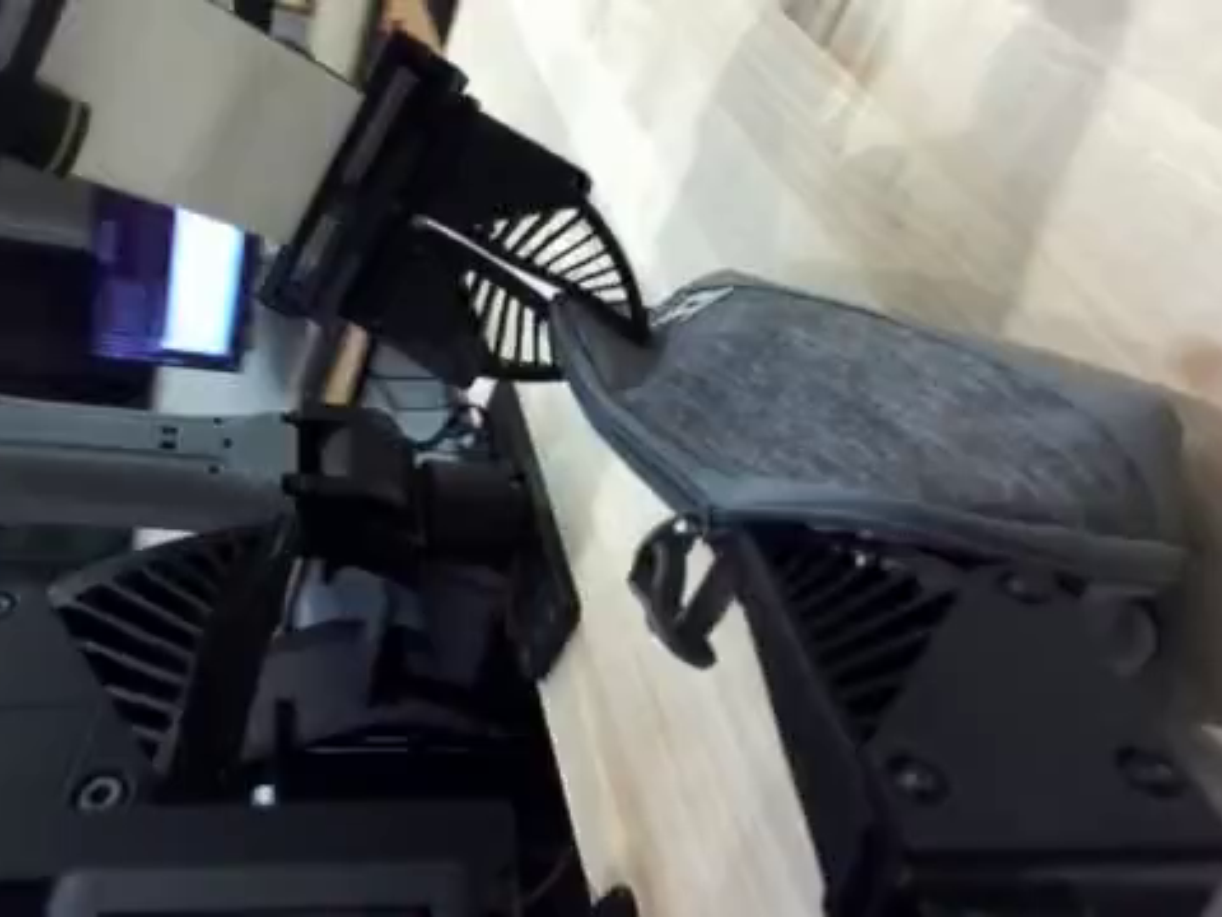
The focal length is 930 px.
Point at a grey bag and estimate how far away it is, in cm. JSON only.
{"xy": [994, 429], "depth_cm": 20.2}
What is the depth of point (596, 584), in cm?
49.2
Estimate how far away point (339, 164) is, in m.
0.303
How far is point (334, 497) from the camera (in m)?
0.500
